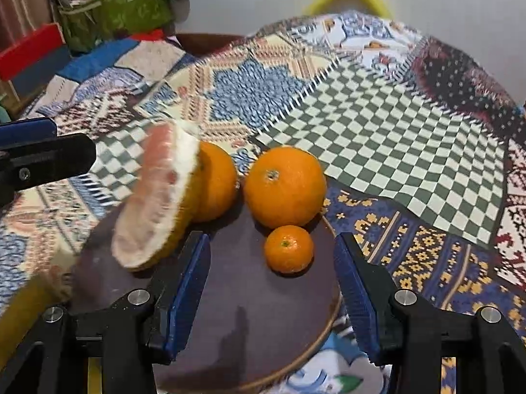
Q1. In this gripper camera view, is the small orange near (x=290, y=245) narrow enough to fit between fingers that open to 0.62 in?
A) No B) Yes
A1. A

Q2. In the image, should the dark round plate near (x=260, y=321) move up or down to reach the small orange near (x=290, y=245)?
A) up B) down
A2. A

